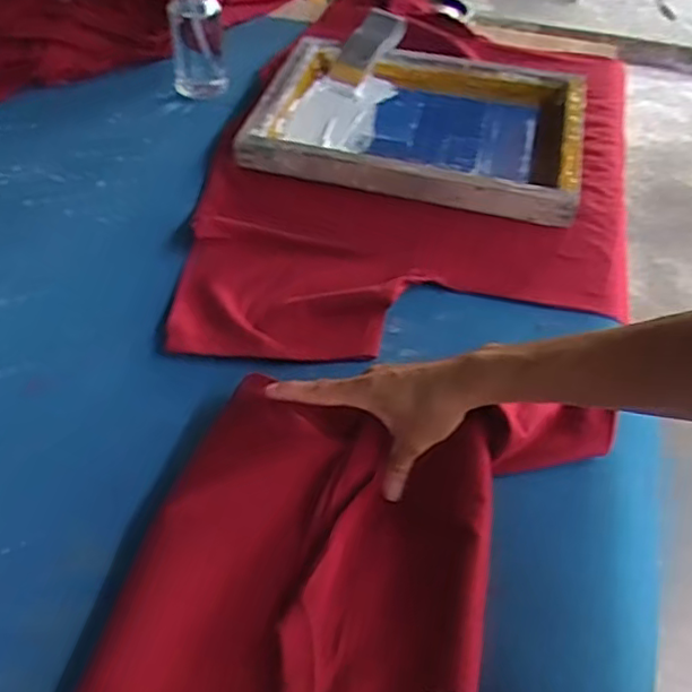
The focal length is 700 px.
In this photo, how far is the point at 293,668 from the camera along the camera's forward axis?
45.8cm

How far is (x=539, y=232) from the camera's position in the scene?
783 millimetres

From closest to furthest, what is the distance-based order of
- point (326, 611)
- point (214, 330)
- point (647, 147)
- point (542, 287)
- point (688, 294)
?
point (326, 611) → point (214, 330) → point (542, 287) → point (688, 294) → point (647, 147)

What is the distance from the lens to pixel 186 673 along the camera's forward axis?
463mm

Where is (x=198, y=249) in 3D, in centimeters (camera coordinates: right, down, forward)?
(-14.9, -9.8, 71.3)

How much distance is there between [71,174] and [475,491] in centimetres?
60.9

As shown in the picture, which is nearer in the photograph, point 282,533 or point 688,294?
point 282,533

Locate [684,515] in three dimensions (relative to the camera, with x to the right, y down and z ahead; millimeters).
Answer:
(724, 361, 1504)

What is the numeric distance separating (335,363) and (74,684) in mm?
329

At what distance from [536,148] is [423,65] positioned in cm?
21.0

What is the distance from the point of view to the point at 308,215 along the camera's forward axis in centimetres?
76.4

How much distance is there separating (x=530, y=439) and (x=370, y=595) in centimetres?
18.6

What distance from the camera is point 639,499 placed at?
1.503 m

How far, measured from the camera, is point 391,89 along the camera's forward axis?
0.975m

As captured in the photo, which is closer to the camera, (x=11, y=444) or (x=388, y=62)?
(x=11, y=444)

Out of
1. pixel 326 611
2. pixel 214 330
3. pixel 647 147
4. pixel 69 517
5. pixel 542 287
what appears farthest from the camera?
pixel 647 147

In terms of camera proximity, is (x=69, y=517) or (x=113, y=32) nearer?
(x=69, y=517)

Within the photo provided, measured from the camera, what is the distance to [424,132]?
0.915 meters

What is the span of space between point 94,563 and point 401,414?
0.834 ft

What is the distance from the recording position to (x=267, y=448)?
1.826ft

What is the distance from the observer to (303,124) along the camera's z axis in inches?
35.96

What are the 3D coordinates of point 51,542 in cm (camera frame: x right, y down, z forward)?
(-22.2, 14.8, 53.2)

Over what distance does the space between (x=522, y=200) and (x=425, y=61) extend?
0.312 metres
